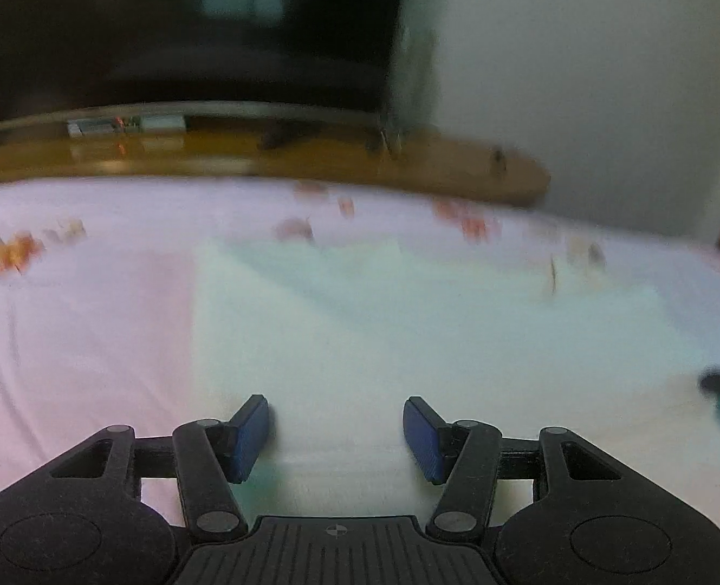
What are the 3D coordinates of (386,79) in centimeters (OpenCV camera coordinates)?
(5.4, -40.9, 70.8)

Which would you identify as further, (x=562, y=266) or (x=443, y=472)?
(x=562, y=266)

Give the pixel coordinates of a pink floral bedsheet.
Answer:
[39, 345]

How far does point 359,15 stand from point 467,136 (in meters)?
0.51

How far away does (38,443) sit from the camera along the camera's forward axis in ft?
0.38

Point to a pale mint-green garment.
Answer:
(391, 324)

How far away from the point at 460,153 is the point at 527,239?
0.61 metres

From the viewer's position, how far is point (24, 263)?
0.655 feet

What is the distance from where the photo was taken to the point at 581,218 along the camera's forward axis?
1.22 metres

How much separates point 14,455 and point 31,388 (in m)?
0.04

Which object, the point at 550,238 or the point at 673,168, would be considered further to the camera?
the point at 673,168

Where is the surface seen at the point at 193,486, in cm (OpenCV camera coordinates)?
(-3.3, 3.8, 6.9)

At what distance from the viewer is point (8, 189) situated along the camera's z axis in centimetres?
27.7

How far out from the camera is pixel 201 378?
0.16 meters

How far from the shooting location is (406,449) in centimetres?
15.3

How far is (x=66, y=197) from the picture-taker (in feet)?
0.92

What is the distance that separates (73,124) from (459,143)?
35.27 inches

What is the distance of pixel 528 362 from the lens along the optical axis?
21.0 centimetres

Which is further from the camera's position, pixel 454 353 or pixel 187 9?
pixel 187 9
